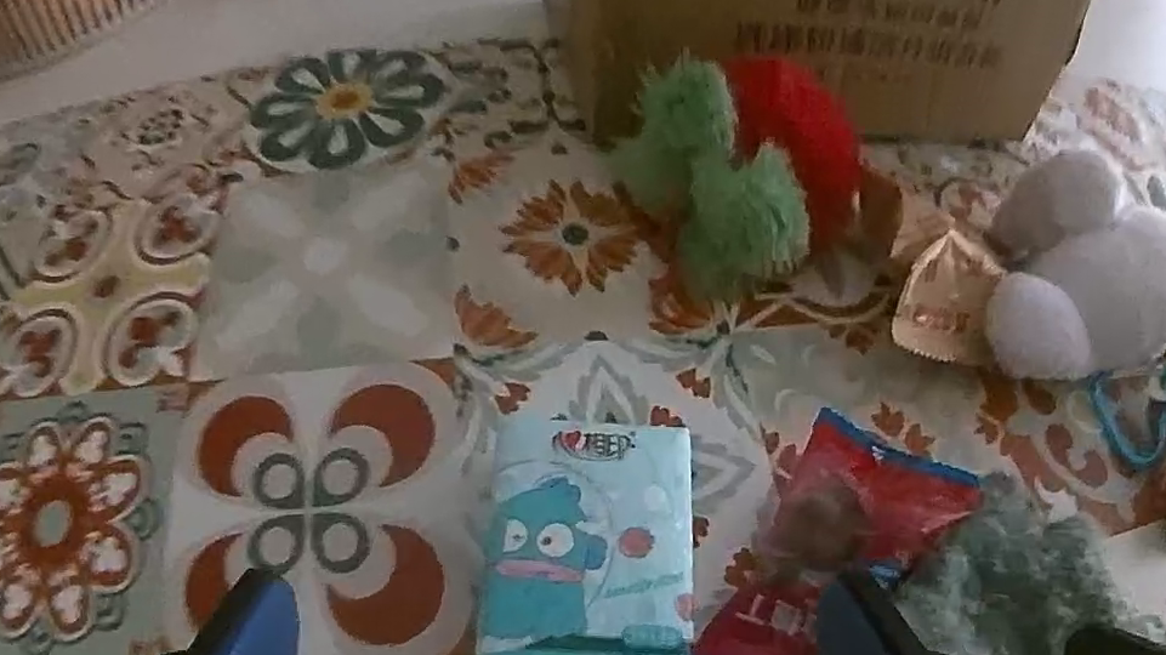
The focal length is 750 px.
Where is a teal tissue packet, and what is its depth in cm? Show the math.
Pixel: (587, 536)
Edges: (482, 555), (692, 566)
Size in the image = √((692 - 482)² + (566 - 555)²) = 210 px
True size ≈ 5.1 cm
Distance from the camera = focal length × true size / size in the image = 750 × 5.1 / 210 = 18.2 cm
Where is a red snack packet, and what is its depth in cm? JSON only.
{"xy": [857, 503], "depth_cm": 18.8}
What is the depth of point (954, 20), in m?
0.249
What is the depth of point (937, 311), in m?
0.224
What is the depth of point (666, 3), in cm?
23.8
